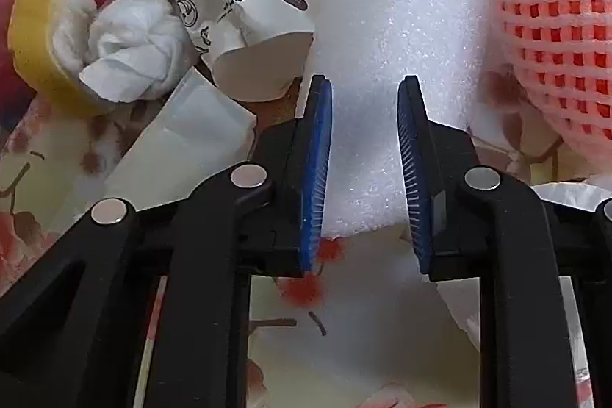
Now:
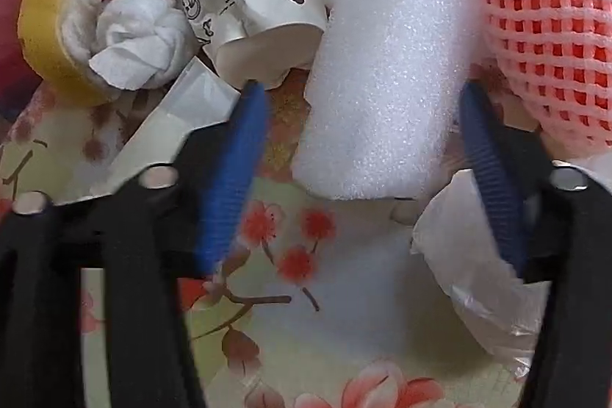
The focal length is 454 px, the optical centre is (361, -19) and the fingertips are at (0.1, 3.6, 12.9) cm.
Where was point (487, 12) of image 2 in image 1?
[502, 19]
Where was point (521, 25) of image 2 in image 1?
[538, 33]
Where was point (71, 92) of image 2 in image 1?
[66, 104]
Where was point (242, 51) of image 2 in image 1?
[240, 61]
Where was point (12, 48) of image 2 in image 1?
[5, 58]
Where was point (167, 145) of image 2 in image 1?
[163, 161]
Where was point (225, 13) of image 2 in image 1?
[222, 21]
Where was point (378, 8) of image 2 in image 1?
[380, 14]
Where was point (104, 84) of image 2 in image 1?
[97, 97]
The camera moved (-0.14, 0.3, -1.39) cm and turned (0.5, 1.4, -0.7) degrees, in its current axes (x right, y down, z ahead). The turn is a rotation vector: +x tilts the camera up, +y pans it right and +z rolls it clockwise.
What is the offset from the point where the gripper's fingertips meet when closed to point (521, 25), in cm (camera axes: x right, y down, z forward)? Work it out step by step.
In image 1: (538, 33)
Lens distortion: small
Without the rotation = (538, 33) rotated by (-0.5, -1.4, 0.7) degrees = (525, 39)
Shift in y = 39 − 25 = 14 px
Pixels from centre = 39 − (-19) = 58 px
Depth = (focal length × move down − pixels from centre × move ahead) / shift = (454 × 0.3 − 58 × (-1.39)) / 14 = (136.2 − (-80.62)) / 14 = 216.82 / 14 = 15.5 cm
Right of the camera ≈ 5.7 cm
Down from the camera ≈ 1.6 cm
Offset = (right, down, depth) − fingertips = (5.7, 1.6, 15.5) − (0.1, 3.6, 12.9) = (5.6, -2.0, 2.6) cm
Would closing now pinch that exact spot? no
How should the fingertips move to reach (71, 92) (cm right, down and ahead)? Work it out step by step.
In image 1: (66, 104)
Lens distortion: too large to triangulate
Estimated depth ≈ 18.5 cm
Right of the camera ≈ -14.2 cm
Down from the camera ≈ 5.5 cm
Offset = (right, down, depth) − fingertips = (-14.2, 5.5, 18.5) − (0.1, 3.6, 12.9) = (-14.3, 1.9, 5.6) cm
Would closing now pinch that exact spot? no
